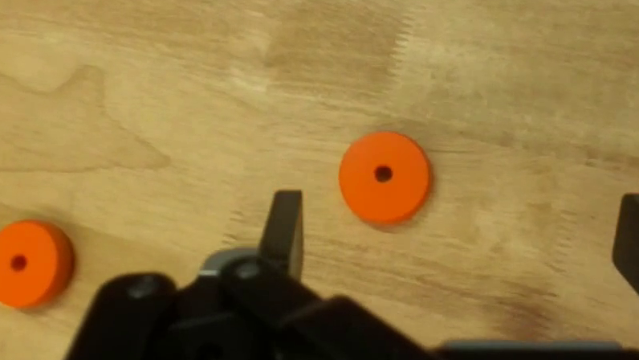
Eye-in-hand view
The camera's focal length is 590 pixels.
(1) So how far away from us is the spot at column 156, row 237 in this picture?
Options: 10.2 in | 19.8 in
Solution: 10.2 in
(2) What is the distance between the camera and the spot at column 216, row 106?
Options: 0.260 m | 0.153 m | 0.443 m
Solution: 0.260 m
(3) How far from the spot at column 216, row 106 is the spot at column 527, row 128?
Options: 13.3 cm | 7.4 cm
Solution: 13.3 cm
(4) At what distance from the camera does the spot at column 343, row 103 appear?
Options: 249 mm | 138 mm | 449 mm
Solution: 249 mm
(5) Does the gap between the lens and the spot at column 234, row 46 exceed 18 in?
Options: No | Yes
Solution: No
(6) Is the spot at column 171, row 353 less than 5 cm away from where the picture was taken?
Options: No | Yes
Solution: No
